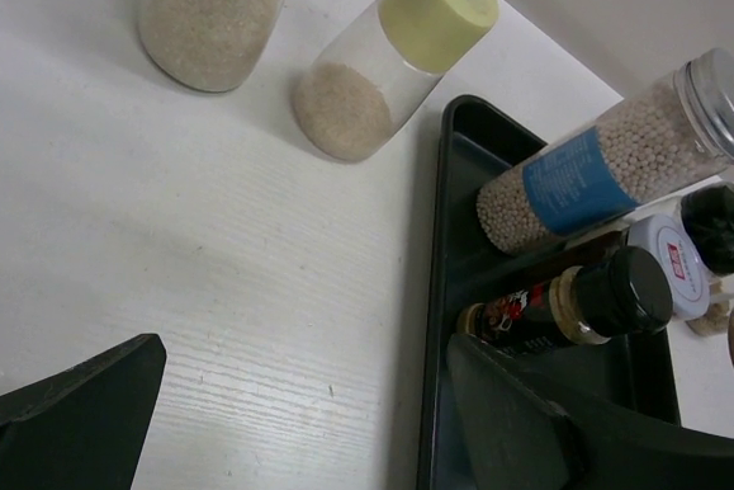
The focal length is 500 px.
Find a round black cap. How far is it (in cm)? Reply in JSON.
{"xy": [623, 292], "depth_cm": 21.8}
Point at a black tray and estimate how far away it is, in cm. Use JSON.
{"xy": [628, 371], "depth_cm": 38.8}
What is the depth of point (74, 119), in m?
0.22
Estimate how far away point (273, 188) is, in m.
0.27
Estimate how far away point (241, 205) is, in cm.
25.2
